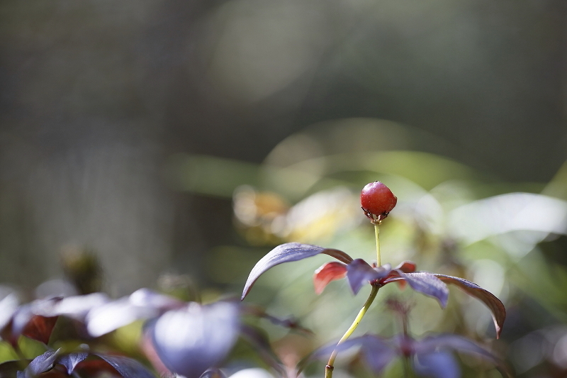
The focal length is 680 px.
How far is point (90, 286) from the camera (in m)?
0.221
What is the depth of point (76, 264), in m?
0.215
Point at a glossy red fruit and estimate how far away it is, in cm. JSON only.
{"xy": [377, 201], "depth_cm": 15.3}
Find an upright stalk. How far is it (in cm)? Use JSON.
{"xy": [358, 316], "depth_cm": 14.4}
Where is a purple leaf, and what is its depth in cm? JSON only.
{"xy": [288, 257], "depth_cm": 13.5}
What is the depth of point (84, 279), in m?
0.219
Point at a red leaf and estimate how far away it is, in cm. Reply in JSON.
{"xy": [40, 328], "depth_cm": 16.4}
